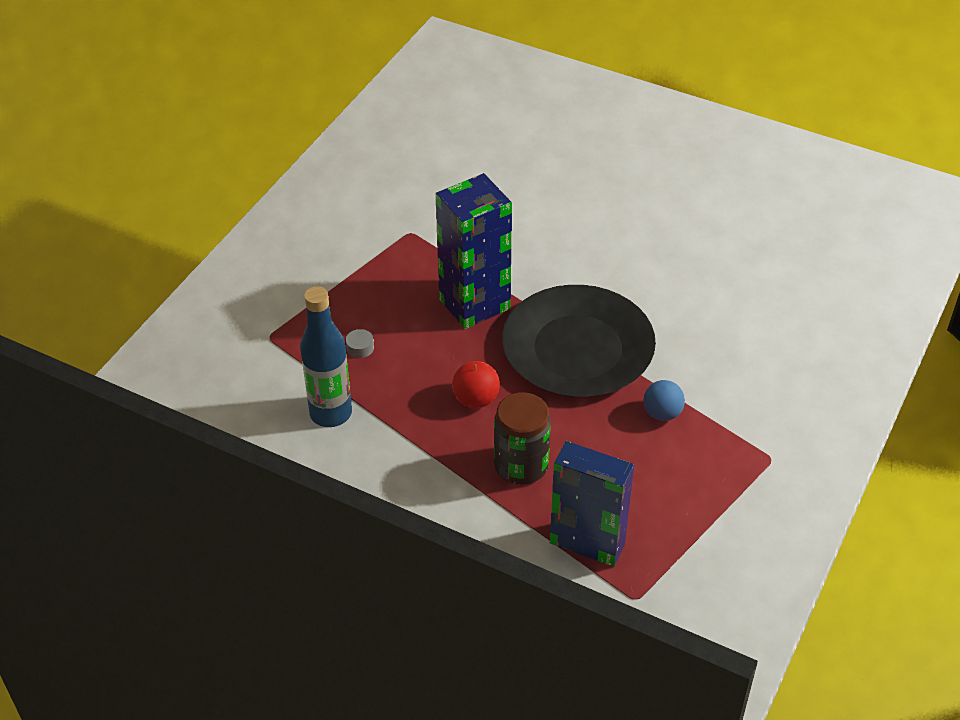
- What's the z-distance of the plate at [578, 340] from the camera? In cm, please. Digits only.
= 213
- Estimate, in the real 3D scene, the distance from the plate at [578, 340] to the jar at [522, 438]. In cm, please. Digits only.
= 29
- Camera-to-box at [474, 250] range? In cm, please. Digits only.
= 205
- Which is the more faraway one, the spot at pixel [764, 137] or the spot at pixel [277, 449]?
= spot at pixel [764, 137]
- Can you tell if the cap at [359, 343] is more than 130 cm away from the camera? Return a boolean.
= True
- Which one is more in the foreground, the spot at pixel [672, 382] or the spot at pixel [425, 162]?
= spot at pixel [672, 382]
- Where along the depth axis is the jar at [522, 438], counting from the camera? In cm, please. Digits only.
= 189
